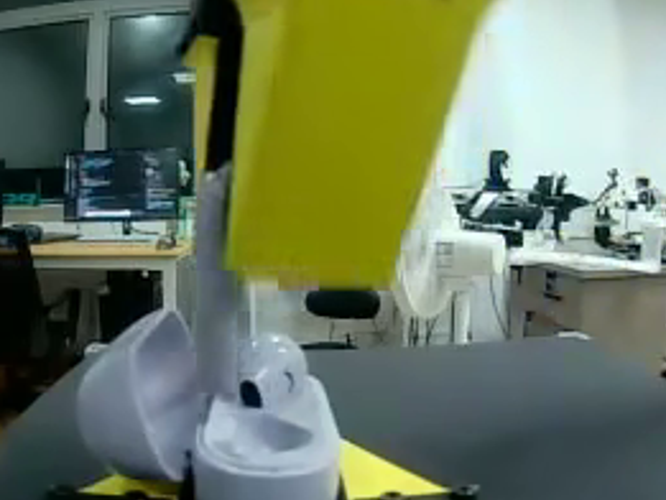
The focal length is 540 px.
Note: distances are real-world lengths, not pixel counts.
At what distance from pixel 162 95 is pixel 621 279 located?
2.496m

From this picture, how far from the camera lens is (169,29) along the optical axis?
2.801 metres

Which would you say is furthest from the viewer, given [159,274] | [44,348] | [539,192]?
[159,274]

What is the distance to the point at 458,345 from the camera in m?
0.700

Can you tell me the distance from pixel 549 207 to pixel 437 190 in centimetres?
74.1

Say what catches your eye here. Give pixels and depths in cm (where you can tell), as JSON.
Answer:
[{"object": "pale lavender earbud", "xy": [276, 373]}, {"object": "lavender earbud case", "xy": [261, 498], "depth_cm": 7.9}]

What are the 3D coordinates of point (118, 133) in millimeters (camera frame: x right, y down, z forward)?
(-1215, -670, 2851)

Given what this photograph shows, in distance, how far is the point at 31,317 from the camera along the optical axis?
1619 millimetres

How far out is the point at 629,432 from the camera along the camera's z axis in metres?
0.409

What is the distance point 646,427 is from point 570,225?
215.0 cm

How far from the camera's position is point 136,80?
2.823 metres

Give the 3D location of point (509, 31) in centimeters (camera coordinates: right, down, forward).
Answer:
(98.5, -116.5, 264.4)

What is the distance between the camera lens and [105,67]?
2.792 m

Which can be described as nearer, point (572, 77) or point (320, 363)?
point (320, 363)

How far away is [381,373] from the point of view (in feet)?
1.972

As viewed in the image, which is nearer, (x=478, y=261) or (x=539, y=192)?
(x=478, y=261)

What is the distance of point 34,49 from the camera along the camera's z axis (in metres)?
2.735

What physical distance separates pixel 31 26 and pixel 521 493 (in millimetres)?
3437
